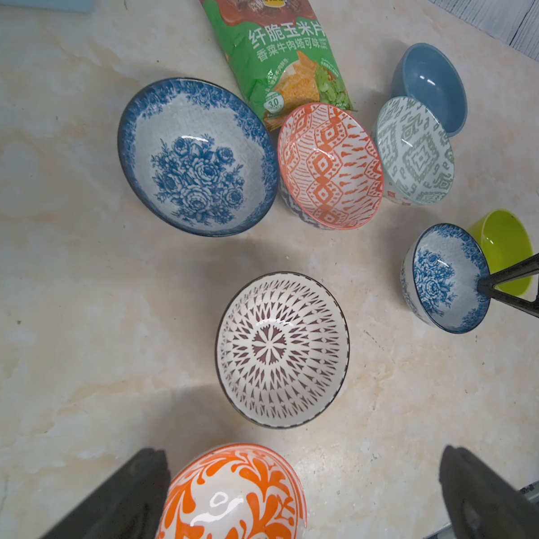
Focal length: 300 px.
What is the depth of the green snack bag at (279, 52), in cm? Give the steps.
Actual size ~ 10.6 cm
Opposite edges: (234, 73), (324, 32)
Apparent size = sqrt((324 - 234)**2 + (73 - 32)**2) = 99 px
Depth = focal length * actual size / apparent size = 300 * 10.6 / 99 = 32.1 cm
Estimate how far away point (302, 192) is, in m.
0.321
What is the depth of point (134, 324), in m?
0.245
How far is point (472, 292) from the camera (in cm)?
35.1
